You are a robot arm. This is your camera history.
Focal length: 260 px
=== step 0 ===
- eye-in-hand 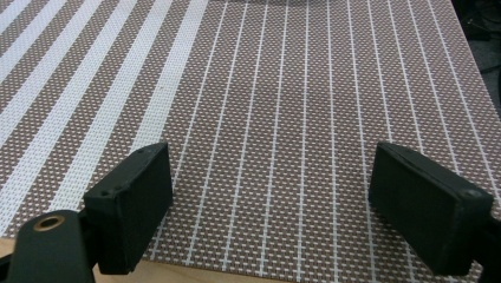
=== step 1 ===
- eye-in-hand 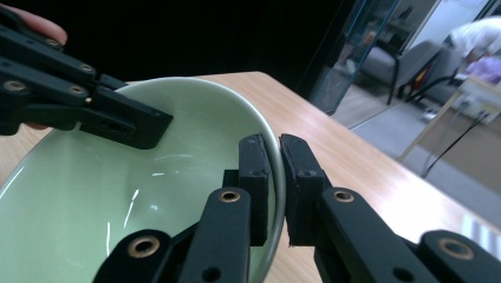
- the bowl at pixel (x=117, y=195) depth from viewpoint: 140 mm
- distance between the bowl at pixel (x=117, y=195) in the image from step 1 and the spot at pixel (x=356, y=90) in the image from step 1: 3186 mm
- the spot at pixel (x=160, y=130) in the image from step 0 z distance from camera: 118 mm
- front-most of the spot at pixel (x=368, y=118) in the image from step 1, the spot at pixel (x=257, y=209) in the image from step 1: The spot at pixel (x=257, y=209) in the image from step 1
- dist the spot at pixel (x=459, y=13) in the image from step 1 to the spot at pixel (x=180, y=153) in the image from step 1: 4260 mm
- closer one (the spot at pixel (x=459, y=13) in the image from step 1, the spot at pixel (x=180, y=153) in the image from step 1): The spot at pixel (x=180, y=153) in the image from step 1
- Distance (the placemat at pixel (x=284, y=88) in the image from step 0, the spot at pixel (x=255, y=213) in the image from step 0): 64 mm
